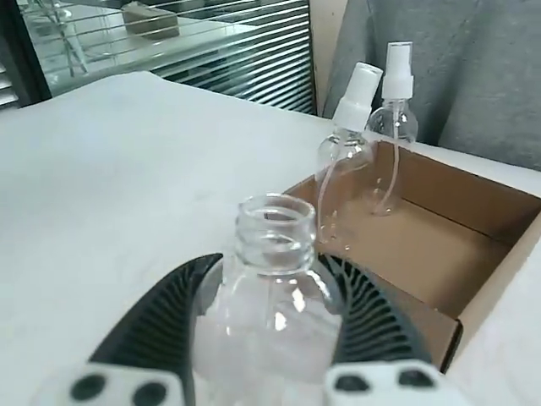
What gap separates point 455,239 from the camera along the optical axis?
349mm

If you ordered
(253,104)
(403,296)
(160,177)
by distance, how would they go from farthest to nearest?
1. (253,104)
2. (160,177)
3. (403,296)

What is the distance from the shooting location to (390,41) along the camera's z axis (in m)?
0.575

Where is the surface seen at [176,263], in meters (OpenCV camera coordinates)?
(-0.088, 0.052, 0.329)

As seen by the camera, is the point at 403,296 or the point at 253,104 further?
the point at 253,104

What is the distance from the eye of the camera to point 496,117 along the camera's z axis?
483 mm

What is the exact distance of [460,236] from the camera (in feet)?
1.156

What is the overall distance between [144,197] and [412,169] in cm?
28.2

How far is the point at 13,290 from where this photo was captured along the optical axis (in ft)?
1.005

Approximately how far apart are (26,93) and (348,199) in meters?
0.621

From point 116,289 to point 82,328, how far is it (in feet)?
0.127

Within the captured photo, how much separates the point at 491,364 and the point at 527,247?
0.083 metres

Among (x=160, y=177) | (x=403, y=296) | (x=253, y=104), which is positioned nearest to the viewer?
(x=403, y=296)

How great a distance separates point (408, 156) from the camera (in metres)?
0.373

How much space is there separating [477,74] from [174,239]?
42.4cm

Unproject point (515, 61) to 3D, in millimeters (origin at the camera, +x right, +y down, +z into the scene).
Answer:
(279, -167, 449)

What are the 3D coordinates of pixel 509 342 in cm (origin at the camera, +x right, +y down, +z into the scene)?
(15.9, 9.6, 26.3)

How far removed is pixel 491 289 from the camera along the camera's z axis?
0.228m

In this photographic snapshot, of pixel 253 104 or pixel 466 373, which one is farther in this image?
pixel 253 104

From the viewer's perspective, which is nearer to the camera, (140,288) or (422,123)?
(140,288)

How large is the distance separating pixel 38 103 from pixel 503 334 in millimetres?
729

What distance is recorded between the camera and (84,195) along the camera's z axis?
1.378ft

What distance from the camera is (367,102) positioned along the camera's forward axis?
0.865 feet
